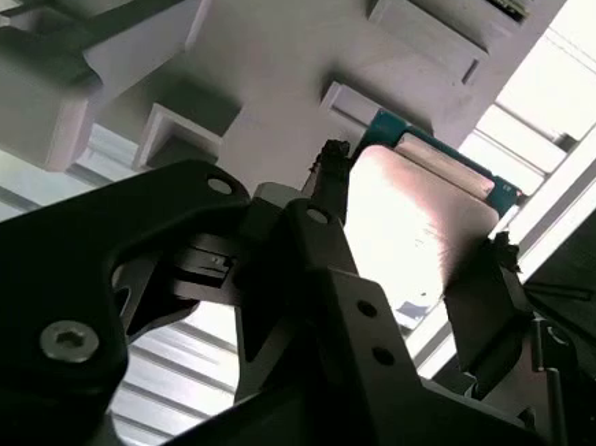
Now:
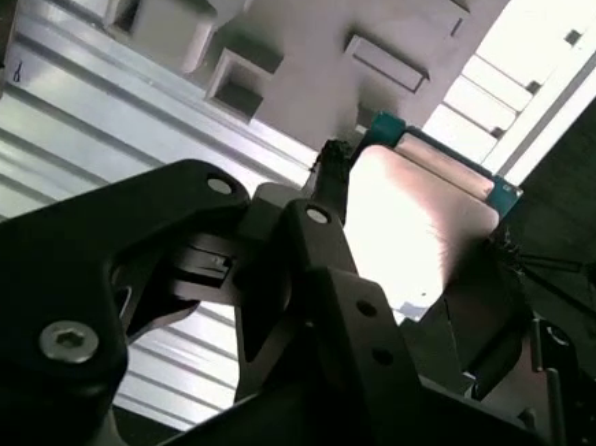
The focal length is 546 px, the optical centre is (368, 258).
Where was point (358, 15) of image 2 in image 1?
[338, 55]
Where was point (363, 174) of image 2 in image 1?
moved
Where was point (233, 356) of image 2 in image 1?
hidden
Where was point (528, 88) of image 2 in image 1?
[559, 143]
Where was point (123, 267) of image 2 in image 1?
on the gripper
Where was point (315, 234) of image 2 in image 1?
on the gripper
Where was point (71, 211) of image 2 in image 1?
on the gripper
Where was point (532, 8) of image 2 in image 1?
[570, 45]
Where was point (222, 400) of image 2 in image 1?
out of view
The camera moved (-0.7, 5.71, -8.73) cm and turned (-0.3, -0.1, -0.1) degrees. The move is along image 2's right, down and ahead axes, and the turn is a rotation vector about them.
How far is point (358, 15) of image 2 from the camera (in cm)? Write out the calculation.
Same point in image 1: (338, 55)
Lens distortion: small
With the camera's turn undone = (338, 55) rotated by (0.3, 0.1, 0.1) degrees = (339, 52)
Parallax in y = 52 − 15 = 37 px
Pixels from centre = 52 − 258 = -206 px
Depth = (focal length × move down − pixels from centre × move ahead) / parallax = (546 × 5.71 − (-206) × (-8.73)) / 37 = (3117.66 − 1798.38) / 37 = 1319.28 / 37 = 35.7 cm
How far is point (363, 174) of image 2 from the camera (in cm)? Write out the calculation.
Same point in image 1: it moved, so can't triangulate
Estimated depth ≈ 13.7 cm
